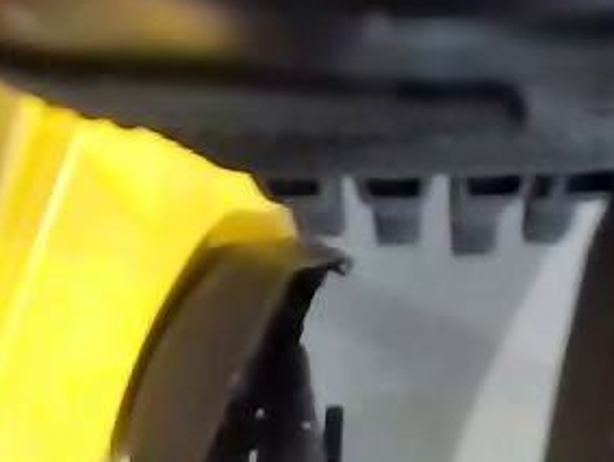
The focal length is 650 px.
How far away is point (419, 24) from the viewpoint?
52 millimetres

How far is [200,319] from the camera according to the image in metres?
0.274

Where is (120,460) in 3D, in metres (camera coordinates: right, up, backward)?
(-0.083, -0.103, -0.299)

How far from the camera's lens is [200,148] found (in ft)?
0.256

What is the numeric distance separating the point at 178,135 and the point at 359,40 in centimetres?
2.7

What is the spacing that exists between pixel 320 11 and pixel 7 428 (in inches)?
6.73

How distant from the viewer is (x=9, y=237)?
15.0 cm

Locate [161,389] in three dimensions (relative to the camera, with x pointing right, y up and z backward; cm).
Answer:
(-5.8, -6.5, -27.2)

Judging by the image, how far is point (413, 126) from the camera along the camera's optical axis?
0.068 meters

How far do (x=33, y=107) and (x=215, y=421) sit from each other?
15.7 cm

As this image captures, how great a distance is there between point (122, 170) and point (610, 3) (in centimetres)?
16.4

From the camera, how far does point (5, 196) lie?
0.474 ft

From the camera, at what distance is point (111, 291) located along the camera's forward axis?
220 millimetres

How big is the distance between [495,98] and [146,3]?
30 mm

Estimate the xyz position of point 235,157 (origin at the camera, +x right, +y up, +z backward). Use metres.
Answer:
(-0.008, 0.008, -0.081)

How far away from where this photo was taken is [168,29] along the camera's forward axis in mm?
56

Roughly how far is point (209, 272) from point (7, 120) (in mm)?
155

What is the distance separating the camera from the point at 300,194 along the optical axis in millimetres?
106
